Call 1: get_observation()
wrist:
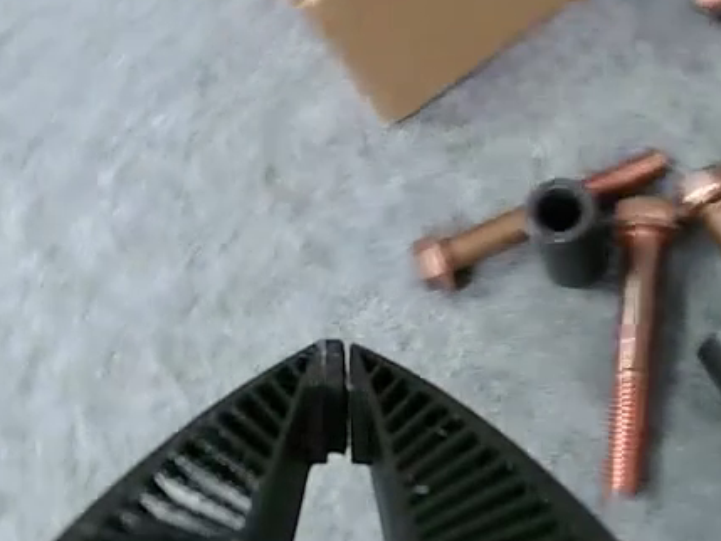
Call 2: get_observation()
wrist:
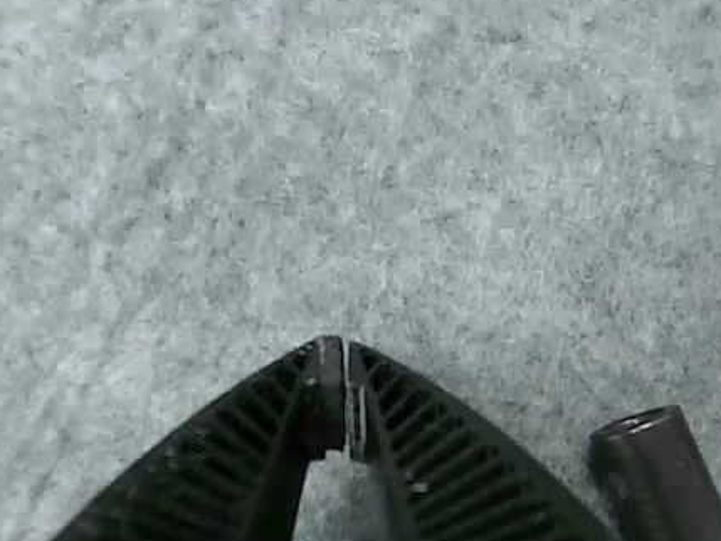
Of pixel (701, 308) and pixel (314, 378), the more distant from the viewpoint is pixel (701, 308).
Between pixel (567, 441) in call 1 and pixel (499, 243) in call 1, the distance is 5.7 centimetres.
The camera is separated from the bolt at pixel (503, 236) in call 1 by 21.6 centimetres.
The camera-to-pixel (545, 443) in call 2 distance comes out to 14.9 centimetres.
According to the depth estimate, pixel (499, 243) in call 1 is 21.7 centimetres from the camera.
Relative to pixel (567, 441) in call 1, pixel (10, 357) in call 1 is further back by 11.3 centimetres.
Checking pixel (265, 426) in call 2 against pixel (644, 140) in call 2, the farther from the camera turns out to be pixel (644, 140) in call 2.
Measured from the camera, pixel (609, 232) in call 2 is 15.8 centimetres away.
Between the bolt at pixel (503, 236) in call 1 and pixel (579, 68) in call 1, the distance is 5.9 centimetres.
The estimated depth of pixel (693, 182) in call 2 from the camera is 16.1 centimetres.
